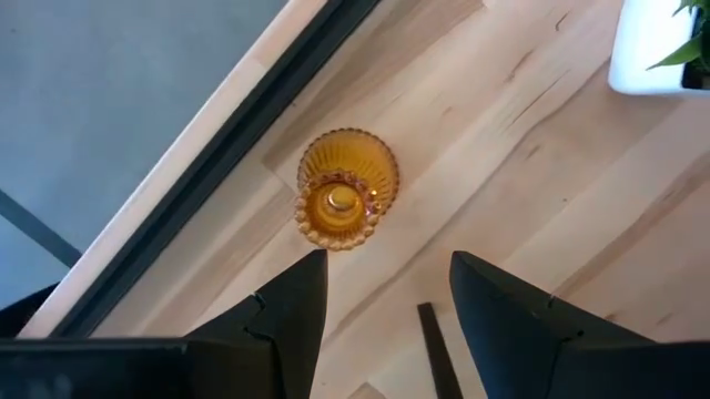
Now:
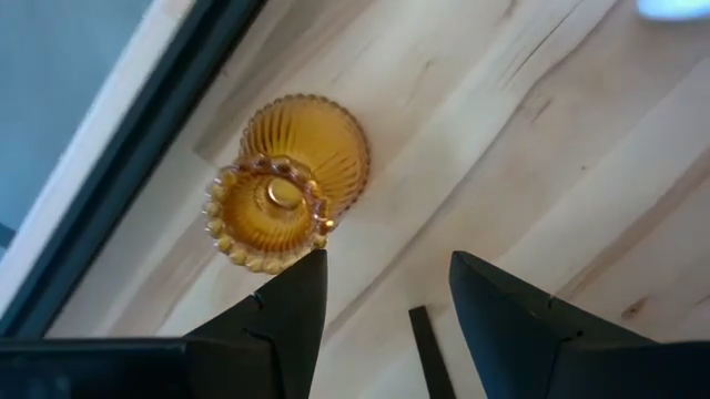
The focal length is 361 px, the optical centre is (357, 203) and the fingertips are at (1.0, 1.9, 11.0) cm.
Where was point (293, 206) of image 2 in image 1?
[349, 207]
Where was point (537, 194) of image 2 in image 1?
[527, 217]
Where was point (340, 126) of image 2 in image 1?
[380, 154]
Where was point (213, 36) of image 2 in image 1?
[291, 80]
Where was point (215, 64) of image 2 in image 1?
[290, 98]
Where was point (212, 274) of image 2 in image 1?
[261, 260]
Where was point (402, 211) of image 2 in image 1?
[416, 224]
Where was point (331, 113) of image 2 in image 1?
[373, 143]
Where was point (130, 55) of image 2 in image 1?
[227, 88]
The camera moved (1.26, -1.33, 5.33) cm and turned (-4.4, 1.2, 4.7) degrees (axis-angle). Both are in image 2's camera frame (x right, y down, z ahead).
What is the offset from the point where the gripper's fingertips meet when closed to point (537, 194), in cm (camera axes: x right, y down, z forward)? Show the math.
Match in image 1: (527, 217)
Lens distortion: small
Without the rotation = (527, 217) rotated by (4.4, -1.2, -4.7) degrees = (518, 176)
Parallax in x = 518 − 537 = -19 px
Pixels from centre = 518 − 357 = 161 px
Depth = (focal length × move right − pixels from centre × move ahead) ÷ parallax = (361 × 1.26 − 161 × 5.33) ÷ (-19) = (454.86 − 858.13) ÷ (-19) = -403.27 ÷ (-19) = 21.2 cm
Right of the camera = (x − centre x) × depth ÷ focal length = (537 − 357) × 21.2 ÷ 361 = 10.6 cm
Down from the camera = (y − centre y) × depth ÷ focal length = (194 − 203) × 21.2 ÷ 361 = -0.5 cm
Offset = (right, down, depth) − fingertips = (10.6, -0.5, 21.2) − (1.0, 1.9, 11.0) = (9.6, -2.4, 10.2) cm
Is that point where the fingertips would close? no
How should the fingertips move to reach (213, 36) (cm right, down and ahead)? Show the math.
Match in image 1: (291, 80)
Lens distortion: small
Without the rotation = (291, 80) rotated by (4.4, -1.2, -4.7) degrees = (270, 54)
Parallax in x = 270 − 213 = 57 px
Pixels from centre = 270 − 357 = -87 px
Depth = (focal length × move right − pixels from centre × move ahead) ÷ parallax = (361 × 1.26 − (-87) × 5.33) ÷ 57 = (454.86 − (-463.71)) ÷ 57 = 918.57 ÷ 57 = 16.1 cm
Right of the camera ≈ -6.5 cm
Down from the camera ≈ -7.6 cm
Offset = (right, down, depth) − fingertips = (-6.5, -7.6, 16.1) − (1.0, 1.9, 11.0) = (-7.5, -9.5, 5.1) cm
Is that point where the fingertips would close? no
